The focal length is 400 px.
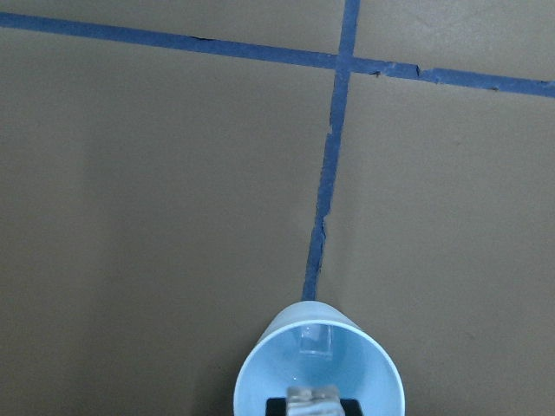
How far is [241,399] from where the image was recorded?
188 millimetres

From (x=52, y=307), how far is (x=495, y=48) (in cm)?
33.8

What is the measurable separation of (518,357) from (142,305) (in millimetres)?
247

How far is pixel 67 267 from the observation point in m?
0.27

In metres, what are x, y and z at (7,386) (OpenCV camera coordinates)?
(-0.183, 0.121, 0.269)

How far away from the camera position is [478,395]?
0.26 m

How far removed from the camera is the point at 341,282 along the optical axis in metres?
0.26

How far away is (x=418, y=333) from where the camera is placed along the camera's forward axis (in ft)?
0.85

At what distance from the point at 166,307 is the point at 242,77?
16.0cm

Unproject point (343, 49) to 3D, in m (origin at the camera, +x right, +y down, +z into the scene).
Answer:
(0.043, -0.103, 0.263)

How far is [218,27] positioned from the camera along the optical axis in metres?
0.27

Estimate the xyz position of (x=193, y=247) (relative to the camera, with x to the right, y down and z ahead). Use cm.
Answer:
(-5.6, 2.7, 26.5)

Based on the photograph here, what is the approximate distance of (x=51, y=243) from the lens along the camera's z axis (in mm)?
268

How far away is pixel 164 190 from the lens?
266 millimetres

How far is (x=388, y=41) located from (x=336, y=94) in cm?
4.9

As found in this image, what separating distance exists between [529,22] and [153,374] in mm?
337

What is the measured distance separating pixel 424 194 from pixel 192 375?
7.61 inches

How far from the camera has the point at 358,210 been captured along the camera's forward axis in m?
0.26
